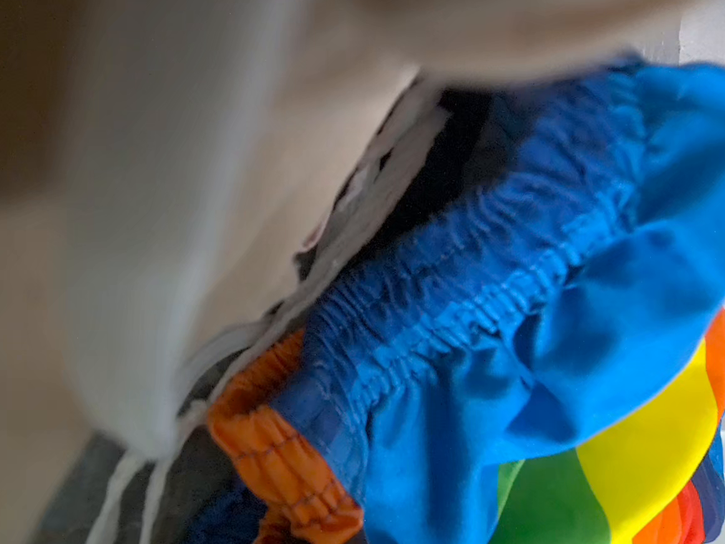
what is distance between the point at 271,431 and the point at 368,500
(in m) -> About 0.03 m.
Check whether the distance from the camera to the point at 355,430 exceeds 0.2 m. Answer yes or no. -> No.
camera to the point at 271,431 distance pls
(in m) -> About 0.08 m.
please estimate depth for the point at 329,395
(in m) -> About 0.08 m.
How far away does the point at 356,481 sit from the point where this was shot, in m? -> About 0.08 m.
